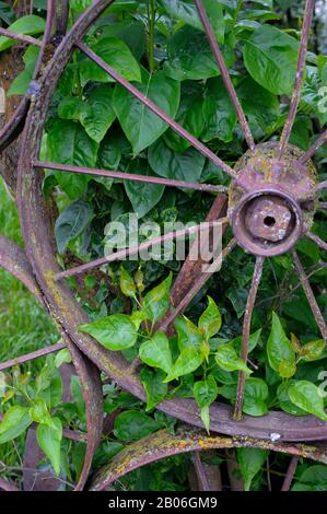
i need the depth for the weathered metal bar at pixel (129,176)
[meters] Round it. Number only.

1.3

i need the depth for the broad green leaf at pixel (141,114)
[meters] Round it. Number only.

1.3

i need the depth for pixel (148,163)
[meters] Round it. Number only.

1.4

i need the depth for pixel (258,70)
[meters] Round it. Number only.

1.3

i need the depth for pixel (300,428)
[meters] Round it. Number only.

1.3

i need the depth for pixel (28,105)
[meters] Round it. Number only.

1.2

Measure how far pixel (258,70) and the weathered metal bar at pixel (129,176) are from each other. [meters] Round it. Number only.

0.2

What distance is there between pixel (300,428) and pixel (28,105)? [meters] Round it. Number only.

0.5

